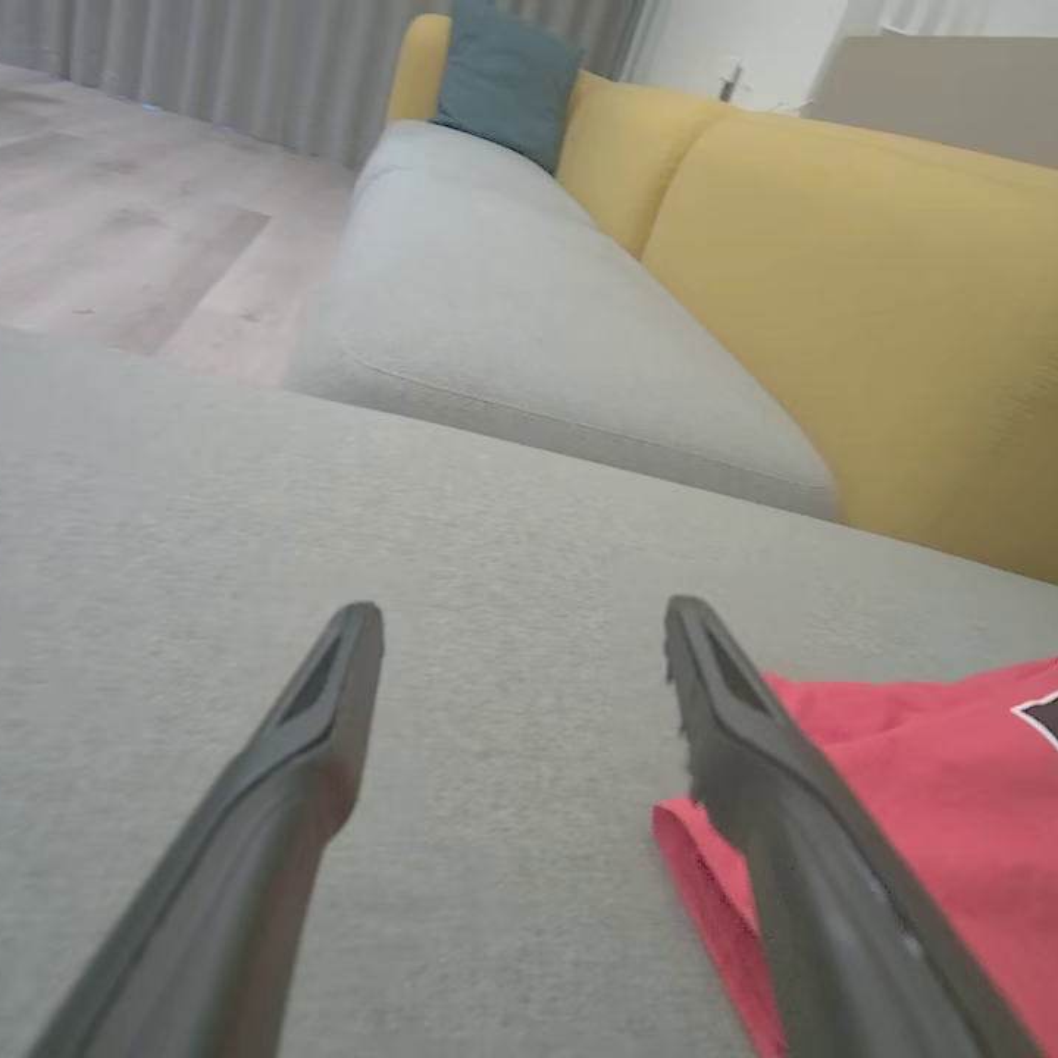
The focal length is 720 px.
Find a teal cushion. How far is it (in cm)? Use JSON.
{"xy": [509, 78], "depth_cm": 238.2}
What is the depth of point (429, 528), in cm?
33.3
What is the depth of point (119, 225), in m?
1.682
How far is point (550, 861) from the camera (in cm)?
21.4
